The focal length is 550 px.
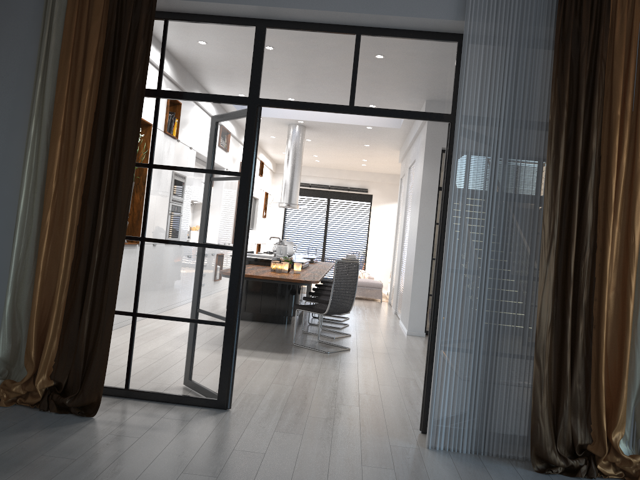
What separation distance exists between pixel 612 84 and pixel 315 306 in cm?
396

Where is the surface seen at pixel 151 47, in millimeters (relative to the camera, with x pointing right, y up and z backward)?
(-1184, 1249, -3895)

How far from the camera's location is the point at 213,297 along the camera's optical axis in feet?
12.5

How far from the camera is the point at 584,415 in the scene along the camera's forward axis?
3298 mm

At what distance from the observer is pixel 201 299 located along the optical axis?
12.5ft

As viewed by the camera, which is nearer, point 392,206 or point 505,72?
point 505,72

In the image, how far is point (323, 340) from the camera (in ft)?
22.1

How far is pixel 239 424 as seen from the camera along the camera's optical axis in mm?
3513

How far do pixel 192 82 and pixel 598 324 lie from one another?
3.06 m

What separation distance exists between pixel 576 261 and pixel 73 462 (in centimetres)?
300

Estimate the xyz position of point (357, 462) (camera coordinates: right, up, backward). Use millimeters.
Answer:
(207, -1323, -3089)

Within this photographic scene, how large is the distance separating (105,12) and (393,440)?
3342 mm

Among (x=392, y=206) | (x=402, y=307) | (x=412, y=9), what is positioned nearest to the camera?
(x=412, y=9)

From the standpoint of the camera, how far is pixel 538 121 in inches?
137

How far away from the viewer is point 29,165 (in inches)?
141

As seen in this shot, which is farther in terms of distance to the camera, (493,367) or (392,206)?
(392,206)

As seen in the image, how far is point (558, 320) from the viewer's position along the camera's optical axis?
3326mm

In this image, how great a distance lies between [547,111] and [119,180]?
2.71m

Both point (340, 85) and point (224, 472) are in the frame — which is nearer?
point (224, 472)

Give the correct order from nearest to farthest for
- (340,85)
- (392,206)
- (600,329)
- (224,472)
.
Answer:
(224,472)
(600,329)
(340,85)
(392,206)

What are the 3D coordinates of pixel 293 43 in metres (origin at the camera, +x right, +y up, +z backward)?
(-0.18, 1.26, -3.83)

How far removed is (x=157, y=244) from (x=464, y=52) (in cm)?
241

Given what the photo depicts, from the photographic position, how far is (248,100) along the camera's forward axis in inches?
151
